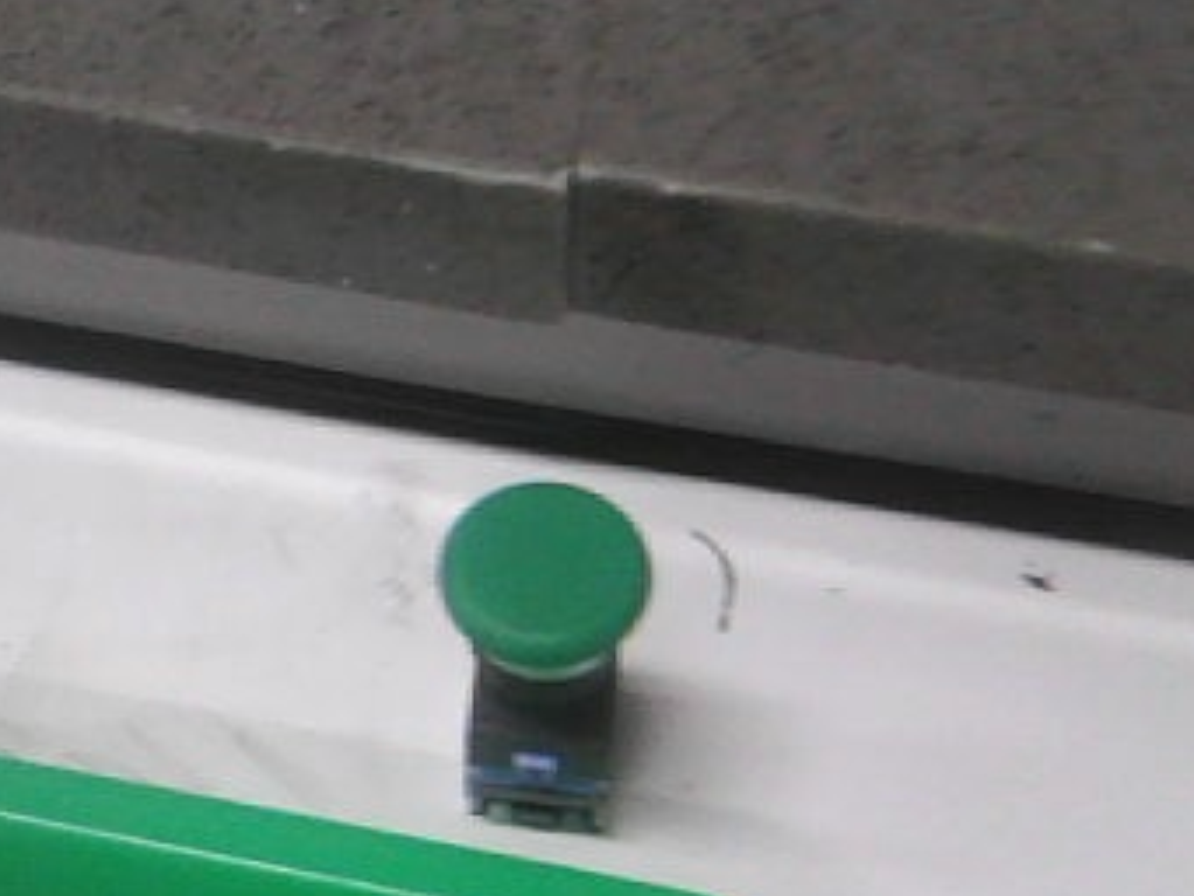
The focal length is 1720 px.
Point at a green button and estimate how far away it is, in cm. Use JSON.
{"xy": [540, 572], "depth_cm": 30.2}
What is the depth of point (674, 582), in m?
0.39
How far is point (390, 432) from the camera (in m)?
0.41
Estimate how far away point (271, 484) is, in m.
0.40
